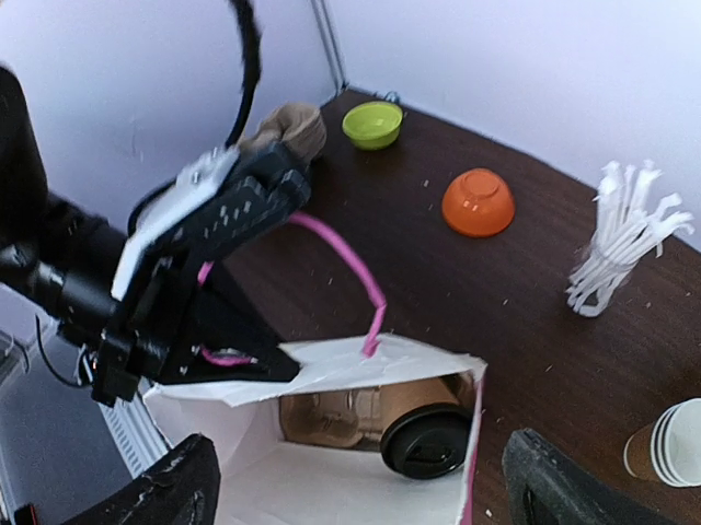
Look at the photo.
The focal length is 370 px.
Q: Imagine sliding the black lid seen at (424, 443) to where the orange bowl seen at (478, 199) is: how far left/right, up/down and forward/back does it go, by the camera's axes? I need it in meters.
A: right by 0.12m / up by 0.24m / forward by 0.24m
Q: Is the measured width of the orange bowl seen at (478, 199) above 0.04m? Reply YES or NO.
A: YES
